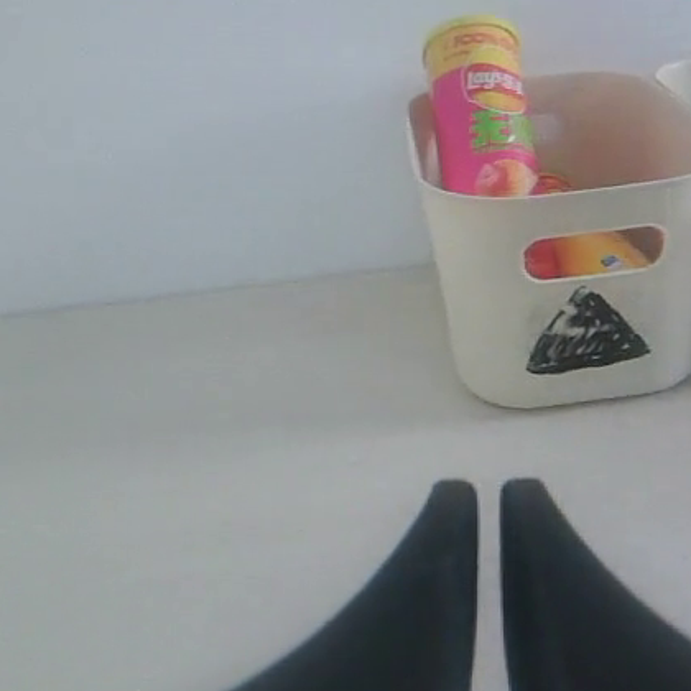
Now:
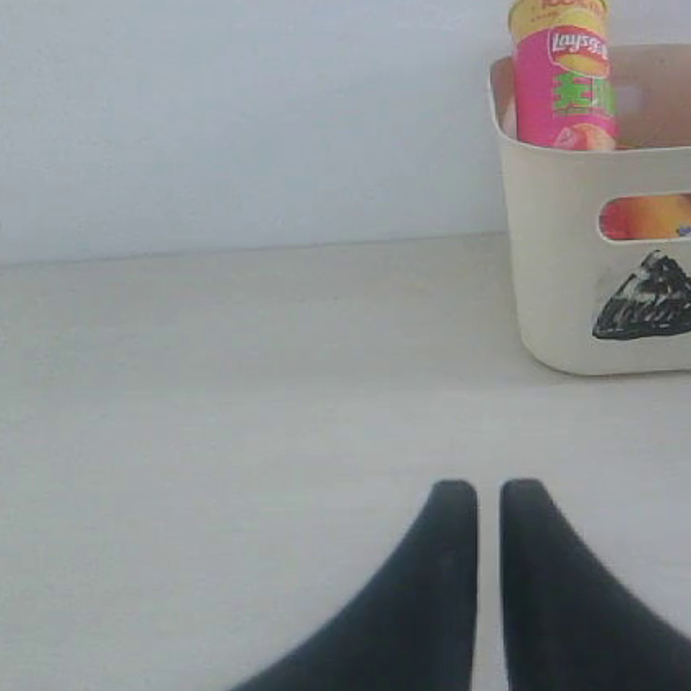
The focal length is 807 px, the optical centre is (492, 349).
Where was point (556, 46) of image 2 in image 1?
[471, 84]
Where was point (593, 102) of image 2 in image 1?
[511, 138]
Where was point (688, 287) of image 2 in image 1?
[615, 319]
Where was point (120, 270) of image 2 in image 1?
[39, 328]
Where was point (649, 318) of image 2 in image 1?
[580, 351]
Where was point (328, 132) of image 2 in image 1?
[247, 175]
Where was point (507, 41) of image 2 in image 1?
[423, 78]
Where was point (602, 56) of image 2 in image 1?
[518, 92]
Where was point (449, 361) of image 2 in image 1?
[387, 403]
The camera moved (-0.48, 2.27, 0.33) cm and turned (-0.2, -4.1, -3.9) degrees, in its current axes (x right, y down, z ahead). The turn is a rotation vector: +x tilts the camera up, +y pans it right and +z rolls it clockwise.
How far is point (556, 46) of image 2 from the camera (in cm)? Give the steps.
In image 1: (471, 84)
Lens distortion: small
With the camera's turn undone = (471, 84) rotated by (0.2, 4.1, 3.9) degrees = (547, 82)
Shift in y = 82 − 46 = 36 px
Pixels from centre = 82 − 349 = -267 px
Depth = (focal length × move down − pixels from centre × move ahead) / shift = (807 × 2.27 − (-267) × 0.33) / 36 = (1831.89 − (-88.11)) / 36 = 1920 / 36 = 53.3 cm
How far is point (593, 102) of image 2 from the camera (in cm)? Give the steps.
In image 1: (511, 138)
Lens distortion: small
With the camera's turn undone = (511, 138) rotated by (0.2, 4.1, 3.9) degrees = (583, 138)
Shift in y = 138 − 102 = 36 px
Pixels from centre = 138 − 349 = -211 px
Depth = (focal length × move down − pixels from centre × move ahead) / shift = (807 × 2.27 − (-211) × 0.33) / 36 = (1831.89 − (-69.63)) / 36 = 1901.52 / 36 = 52.8 cm
